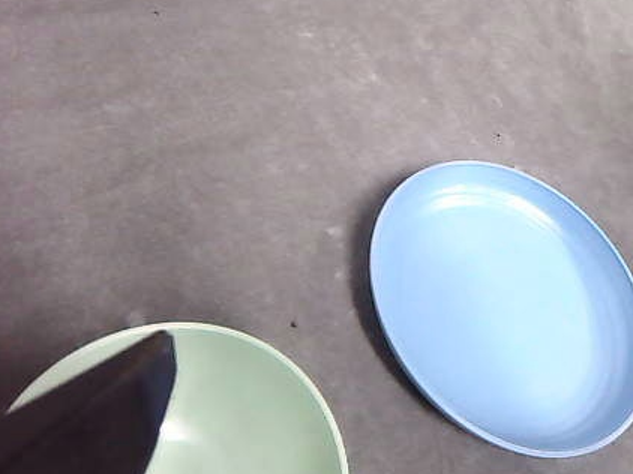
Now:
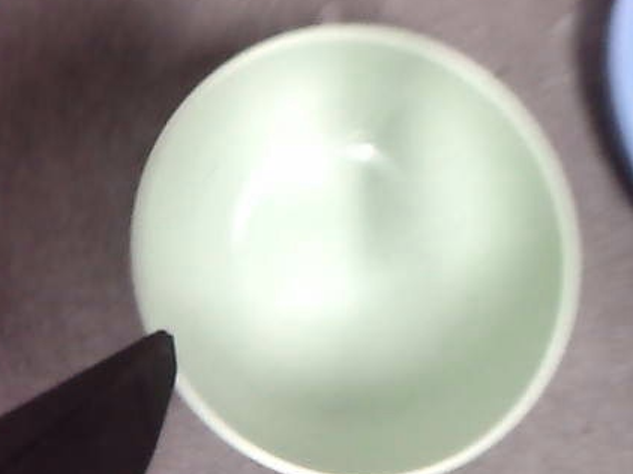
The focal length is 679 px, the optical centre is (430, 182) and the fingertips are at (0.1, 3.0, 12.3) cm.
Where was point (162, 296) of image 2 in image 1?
out of view
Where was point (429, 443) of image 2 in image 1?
out of view
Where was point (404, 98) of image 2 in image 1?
[200, 369]
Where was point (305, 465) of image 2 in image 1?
out of view
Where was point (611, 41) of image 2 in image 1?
[373, 280]
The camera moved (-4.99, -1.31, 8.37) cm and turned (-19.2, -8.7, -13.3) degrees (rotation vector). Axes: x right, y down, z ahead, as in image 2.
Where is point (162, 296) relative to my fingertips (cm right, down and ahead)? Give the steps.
In image 1: out of view, so can't triangulate
Depth ≈ 19.1 cm
Right of the camera = (x - centre x) * depth / focal length = (162 - 430) * 19.1 / 679 = -7.5 cm
Down from the camera = (y - centre y) * depth / focal length = (296 - 182) * 19.1 / 679 = 3.2 cm
From the fingertips = (right, down, depth) - fingertips = (-7.5, 3.2, 19.1) - (0.1, 3.0, 12.3) = (-7.6, 0.2, 6.8) cm
Between the fingers? no
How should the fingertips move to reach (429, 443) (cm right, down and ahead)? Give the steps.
In image 1: out of view, so can't triangulate
Depth ≈ 20.8 cm
Right of the camera = (x - centre x) * depth / focal length = (429 - 430) * 20.8 / 679 = 0.0 cm
Down from the camera = (y - centre y) * depth / focal length = (443 - 182) * 20.8 / 679 = 8.0 cm
From the fingertips = (right, down, depth) - fingertips = (0.0, 8.0, 20.8) - (0.1, 3.0, 12.3) = (-0.1, 5.0, 8.5) cm
Between the fingers? no
